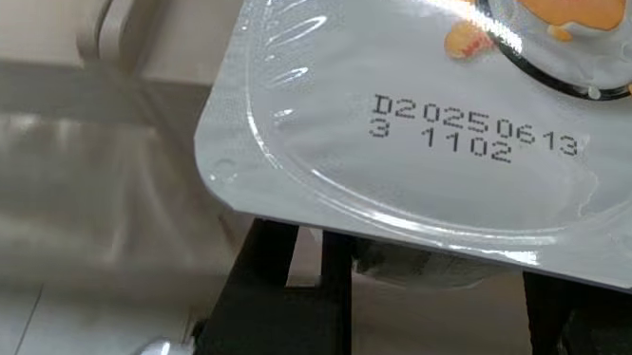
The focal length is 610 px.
Question: Give me the range from the camera to the surface at x=53, y=259.
A: 189 cm
B: 96 cm
C: 369 cm
Answer: B

Question: which is deeper the surface at x=201, y=241 or the surface at x=130, y=324
A: the surface at x=130, y=324
B: the surface at x=201, y=241
Answer: A

Question: Check whether the distance from the camera to the surface at x=462, y=338 is below 50 cm.
A: Yes
B: No
Answer: B

Question: Can you tell how far the surface at x=178, y=49 is from the camera?
A: 42 cm
B: 20 cm
C: 91 cm
Answer: A

Question: Find the distance between the surface at x=6, y=313 and the camera.
A: 115 cm
B: 217 cm
C: 410 cm
Answer: A

Question: Estimate the distance that separates the surface at x=178, y=49 and the surface at x=26, y=304.
A: 34 cm
B: 143 cm
C: 89 cm
D: 55 cm
Answer: C

